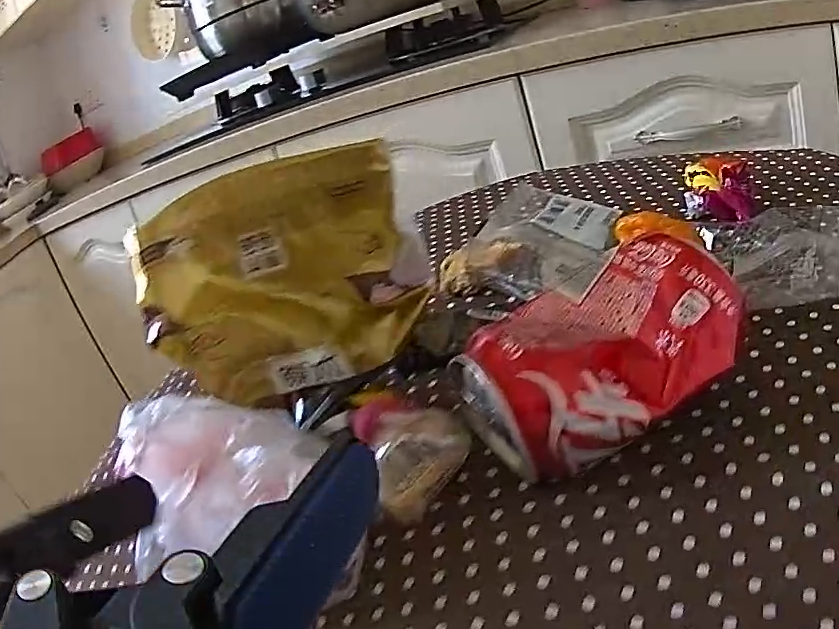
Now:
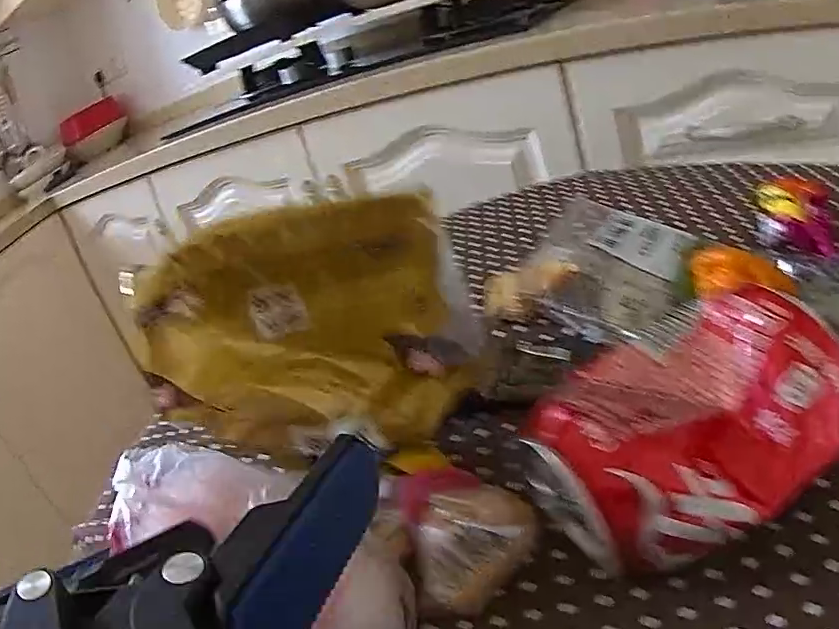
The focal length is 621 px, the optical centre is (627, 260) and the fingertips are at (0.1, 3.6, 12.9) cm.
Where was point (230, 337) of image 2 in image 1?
[218, 275]
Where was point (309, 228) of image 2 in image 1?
[286, 175]
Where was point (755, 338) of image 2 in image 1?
[655, 274]
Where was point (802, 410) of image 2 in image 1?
[692, 327]
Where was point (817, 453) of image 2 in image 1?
[707, 363]
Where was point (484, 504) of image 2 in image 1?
[425, 422]
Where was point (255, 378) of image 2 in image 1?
[239, 308]
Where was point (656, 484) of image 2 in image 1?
[560, 386]
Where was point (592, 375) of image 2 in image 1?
[520, 316]
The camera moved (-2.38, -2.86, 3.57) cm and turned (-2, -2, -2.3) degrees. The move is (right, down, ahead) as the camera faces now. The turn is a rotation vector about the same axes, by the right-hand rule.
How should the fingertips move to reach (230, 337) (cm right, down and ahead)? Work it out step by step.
In image 1: (218, 275)
Lens distortion: too large to triangulate
Depth by eye ≈ 18.0 cm
Right of the camera ≈ -13.6 cm
Down from the camera ≈ 2.6 cm
From the fingertips = (right, down, depth) - fingertips = (-13.6, 2.6, 18.0) - (0.1, 3.6, 12.9) = (-13.7, -1.0, 5.1) cm
Would the fingertips close on that exact spot? no
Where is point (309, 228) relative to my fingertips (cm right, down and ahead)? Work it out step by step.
In image 1: (286, 175)
Lens distortion: too large to triangulate
Depth by eye ≈ 18.6 cm
Right of the camera ≈ -10.5 cm
Down from the camera ≈ -1.1 cm
From the fingertips = (right, down, depth) - fingertips = (-10.5, -1.1, 18.6) - (0.1, 3.6, 12.9) = (-10.6, -4.7, 5.7) cm
Would the fingertips close on that exact spot? no
